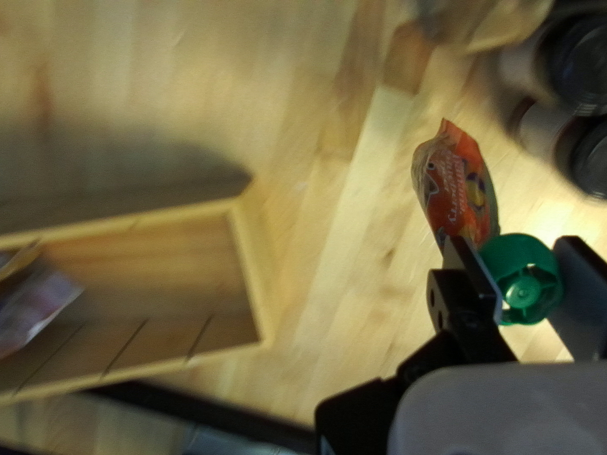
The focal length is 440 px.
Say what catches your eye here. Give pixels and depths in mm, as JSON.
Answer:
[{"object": "red-orange printed soft pouch", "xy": [455, 186], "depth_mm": 193}]

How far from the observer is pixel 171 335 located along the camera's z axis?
0.372 m

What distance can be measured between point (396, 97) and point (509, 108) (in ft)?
0.256

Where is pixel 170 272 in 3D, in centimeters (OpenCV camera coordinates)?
(-11.1, 3.8, 38.2)

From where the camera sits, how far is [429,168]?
21.3 centimetres

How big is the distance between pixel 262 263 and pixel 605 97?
0.238 meters

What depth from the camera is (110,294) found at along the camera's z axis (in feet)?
1.311

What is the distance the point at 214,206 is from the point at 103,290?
0.170m

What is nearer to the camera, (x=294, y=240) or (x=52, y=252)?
(x=294, y=240)

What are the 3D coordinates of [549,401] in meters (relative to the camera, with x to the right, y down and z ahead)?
(0.041, 0.029, 0.070)

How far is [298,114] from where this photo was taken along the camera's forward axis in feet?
1.057

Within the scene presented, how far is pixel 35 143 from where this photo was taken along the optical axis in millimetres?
360

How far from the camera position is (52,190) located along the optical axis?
37.6cm

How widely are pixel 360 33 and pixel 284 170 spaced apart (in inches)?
4.36

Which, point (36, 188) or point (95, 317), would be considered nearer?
point (36, 188)

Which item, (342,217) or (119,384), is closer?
(342,217)

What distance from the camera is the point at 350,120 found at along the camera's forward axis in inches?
12.53

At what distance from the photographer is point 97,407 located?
47.5cm
